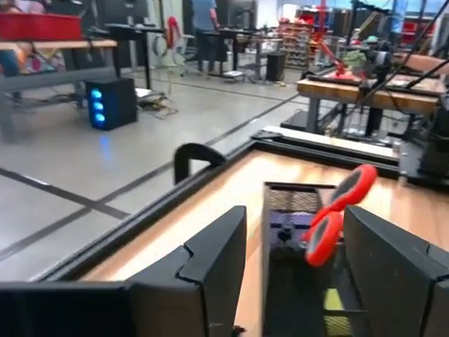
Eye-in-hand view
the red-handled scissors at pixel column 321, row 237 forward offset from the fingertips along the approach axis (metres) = 0.07
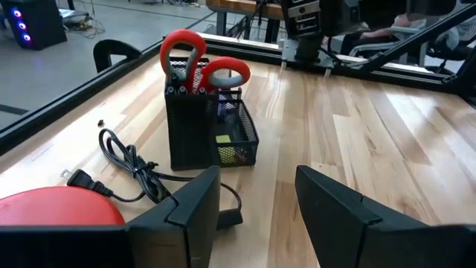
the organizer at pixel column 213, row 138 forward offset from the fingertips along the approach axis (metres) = 0.16
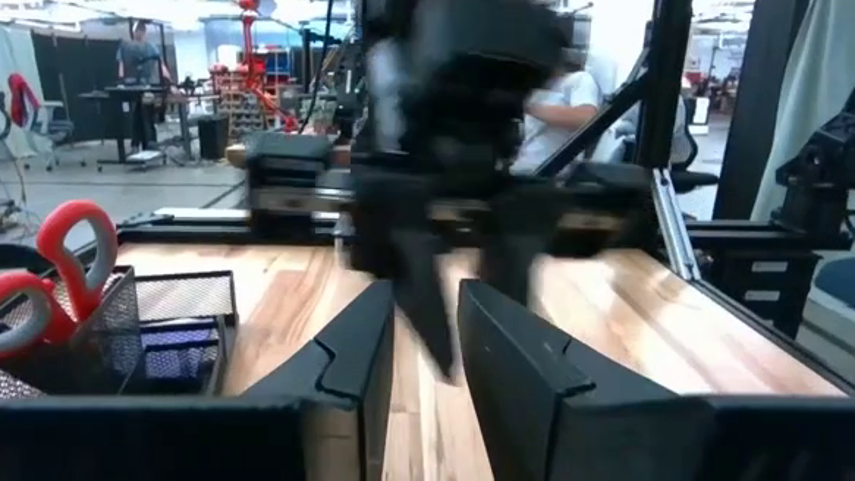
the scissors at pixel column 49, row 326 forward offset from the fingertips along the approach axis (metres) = 0.09
